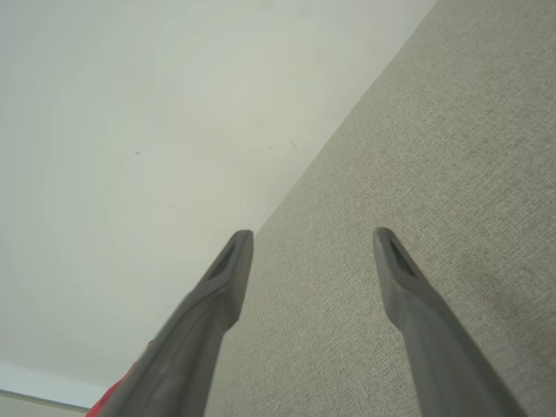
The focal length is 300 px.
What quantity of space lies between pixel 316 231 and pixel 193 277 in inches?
23.29

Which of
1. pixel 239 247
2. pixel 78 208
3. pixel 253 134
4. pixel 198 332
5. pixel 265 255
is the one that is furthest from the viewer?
pixel 78 208

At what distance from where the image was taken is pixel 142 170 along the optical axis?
0.670 meters

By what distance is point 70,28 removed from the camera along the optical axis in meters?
0.551

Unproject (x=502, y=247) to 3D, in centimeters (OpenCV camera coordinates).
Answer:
(11.2, 1.9, 13.2)

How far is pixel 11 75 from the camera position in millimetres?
599

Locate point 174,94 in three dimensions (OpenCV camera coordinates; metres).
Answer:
(-0.183, -0.205, 0.588)

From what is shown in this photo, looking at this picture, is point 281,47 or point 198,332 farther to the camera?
point 281,47

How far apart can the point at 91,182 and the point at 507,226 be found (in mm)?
754

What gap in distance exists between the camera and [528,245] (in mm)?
122

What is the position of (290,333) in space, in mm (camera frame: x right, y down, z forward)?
(11, 110, 258)

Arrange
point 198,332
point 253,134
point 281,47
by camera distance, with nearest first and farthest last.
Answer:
point 198,332 < point 281,47 < point 253,134

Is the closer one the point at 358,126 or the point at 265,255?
the point at 358,126

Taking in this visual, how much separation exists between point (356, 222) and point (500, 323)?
137 millimetres

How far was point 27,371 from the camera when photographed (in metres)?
1.058

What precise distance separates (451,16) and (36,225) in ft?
2.948

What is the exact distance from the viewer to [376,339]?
176 mm

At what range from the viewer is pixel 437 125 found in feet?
0.702

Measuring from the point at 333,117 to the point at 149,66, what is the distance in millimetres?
333

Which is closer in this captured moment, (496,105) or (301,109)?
(496,105)

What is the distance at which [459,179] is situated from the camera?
0.564 feet

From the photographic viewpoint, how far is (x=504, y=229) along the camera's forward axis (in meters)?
0.135

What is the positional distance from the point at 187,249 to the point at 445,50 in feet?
2.219
